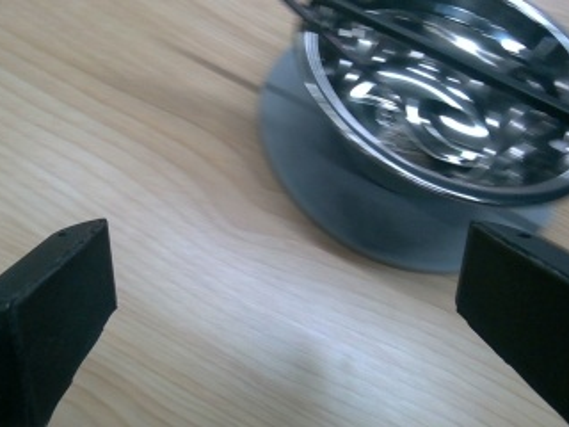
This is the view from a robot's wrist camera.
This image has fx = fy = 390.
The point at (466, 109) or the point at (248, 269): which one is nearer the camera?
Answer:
the point at (248, 269)
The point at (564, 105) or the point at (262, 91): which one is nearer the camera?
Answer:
the point at (564, 105)
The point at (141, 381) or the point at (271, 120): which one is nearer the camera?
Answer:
the point at (141, 381)
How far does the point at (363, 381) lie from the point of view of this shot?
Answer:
approx. 15.1 cm
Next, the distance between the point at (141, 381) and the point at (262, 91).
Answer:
approx. 14.7 cm
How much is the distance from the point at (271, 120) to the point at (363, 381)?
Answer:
approx. 12.5 cm
